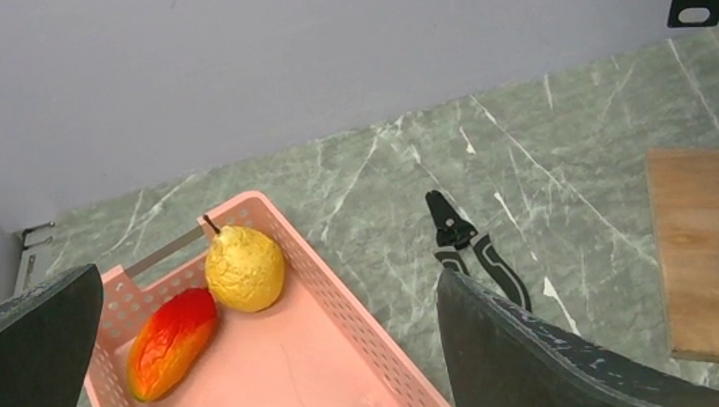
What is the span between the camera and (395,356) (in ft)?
1.37

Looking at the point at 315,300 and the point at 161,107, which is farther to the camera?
the point at 161,107

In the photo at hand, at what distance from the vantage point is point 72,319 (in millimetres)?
122

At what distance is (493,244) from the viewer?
1.867ft

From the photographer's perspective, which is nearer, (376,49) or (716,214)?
(716,214)

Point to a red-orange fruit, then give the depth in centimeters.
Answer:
(173, 344), 48.5 centimeters

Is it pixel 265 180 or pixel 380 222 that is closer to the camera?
pixel 380 222

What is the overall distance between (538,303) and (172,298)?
0.33 m

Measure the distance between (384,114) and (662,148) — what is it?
29.4 cm

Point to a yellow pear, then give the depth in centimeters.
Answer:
(245, 269), 50.0 centimeters

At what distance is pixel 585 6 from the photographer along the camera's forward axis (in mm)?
677

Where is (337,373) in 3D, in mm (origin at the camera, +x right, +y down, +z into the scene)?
(-20, 145, 495)

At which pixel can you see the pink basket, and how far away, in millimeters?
[396, 377], 443 millimeters

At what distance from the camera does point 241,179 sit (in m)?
0.69

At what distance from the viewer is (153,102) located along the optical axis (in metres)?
0.63

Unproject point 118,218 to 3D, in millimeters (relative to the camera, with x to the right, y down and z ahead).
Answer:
(-291, 18, 674)

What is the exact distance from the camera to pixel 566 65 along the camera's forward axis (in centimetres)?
73.1

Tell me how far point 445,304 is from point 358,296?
0.41 metres

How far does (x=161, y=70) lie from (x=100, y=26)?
0.07m

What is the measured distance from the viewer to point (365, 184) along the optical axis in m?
0.65
